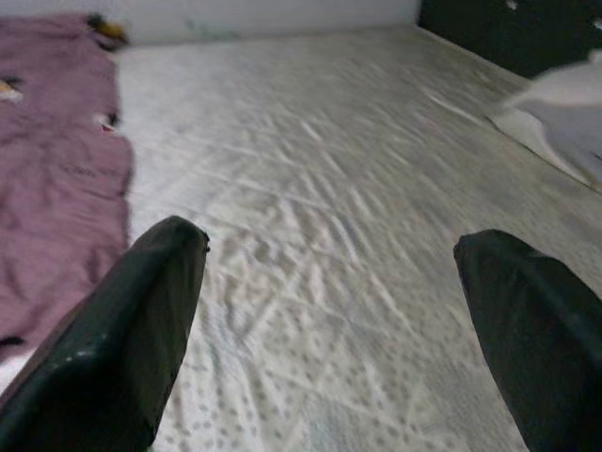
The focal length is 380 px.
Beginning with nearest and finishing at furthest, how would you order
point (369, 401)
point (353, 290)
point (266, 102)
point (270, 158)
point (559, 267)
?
point (559, 267) < point (369, 401) < point (353, 290) < point (270, 158) < point (266, 102)

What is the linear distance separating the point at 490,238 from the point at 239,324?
1.371ft

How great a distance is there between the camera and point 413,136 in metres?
0.842

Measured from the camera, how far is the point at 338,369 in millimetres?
429

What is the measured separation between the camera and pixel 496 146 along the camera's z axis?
830mm

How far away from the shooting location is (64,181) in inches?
25.14

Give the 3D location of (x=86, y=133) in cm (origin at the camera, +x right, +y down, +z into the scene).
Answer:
(-42.9, -17.9, 74.7)

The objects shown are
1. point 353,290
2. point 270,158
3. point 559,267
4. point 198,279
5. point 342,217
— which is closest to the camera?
point 559,267

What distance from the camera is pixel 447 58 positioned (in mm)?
1230

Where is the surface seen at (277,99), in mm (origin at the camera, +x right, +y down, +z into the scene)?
(-64, -310, 947)

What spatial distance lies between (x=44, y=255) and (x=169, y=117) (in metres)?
0.459

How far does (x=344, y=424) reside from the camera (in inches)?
15.23

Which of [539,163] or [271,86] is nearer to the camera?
[539,163]

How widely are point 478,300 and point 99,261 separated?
502 millimetres

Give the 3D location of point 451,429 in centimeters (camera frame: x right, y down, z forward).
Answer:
(15.2, 20.9, 38.5)

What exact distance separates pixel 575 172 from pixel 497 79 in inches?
19.37

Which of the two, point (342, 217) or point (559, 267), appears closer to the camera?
point (559, 267)

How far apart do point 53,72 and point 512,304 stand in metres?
1.166

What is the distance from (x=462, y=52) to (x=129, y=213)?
3.898ft

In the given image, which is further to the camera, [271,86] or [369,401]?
[271,86]

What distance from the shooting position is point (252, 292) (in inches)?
19.91

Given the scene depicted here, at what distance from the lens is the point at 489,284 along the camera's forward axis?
0.086 meters

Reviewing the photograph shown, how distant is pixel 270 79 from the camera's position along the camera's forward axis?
1.042m
